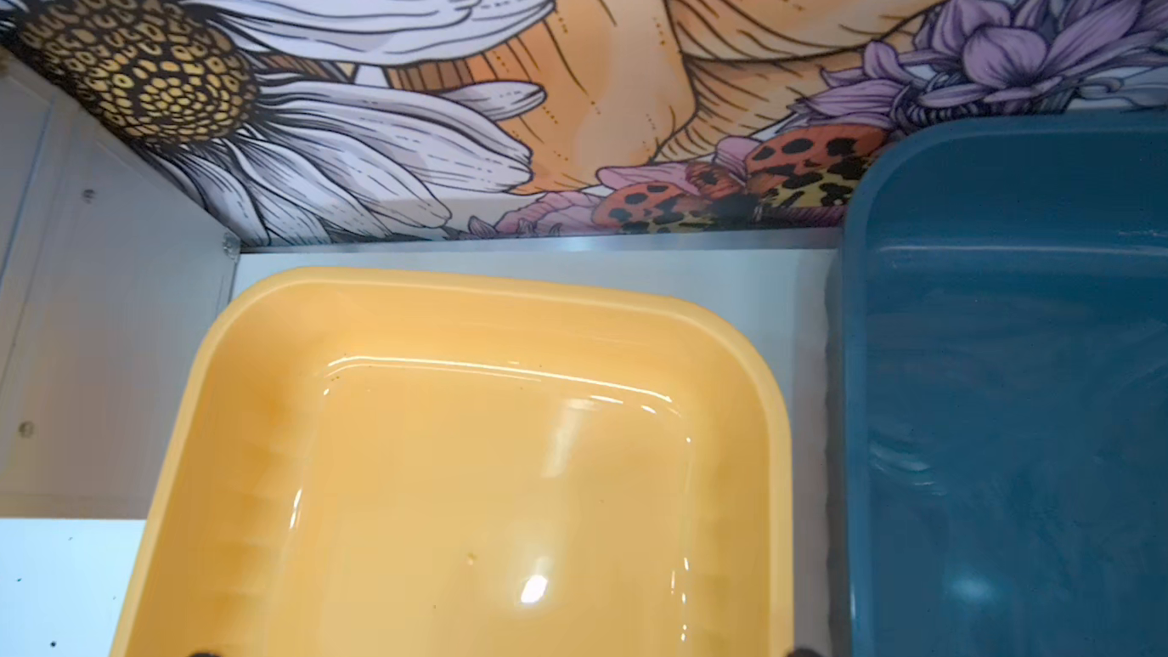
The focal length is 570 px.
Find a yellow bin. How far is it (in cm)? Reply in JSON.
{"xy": [473, 465], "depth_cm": 28.7}
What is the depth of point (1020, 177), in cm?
24.0
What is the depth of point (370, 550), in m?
0.286
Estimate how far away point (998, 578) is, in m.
0.241
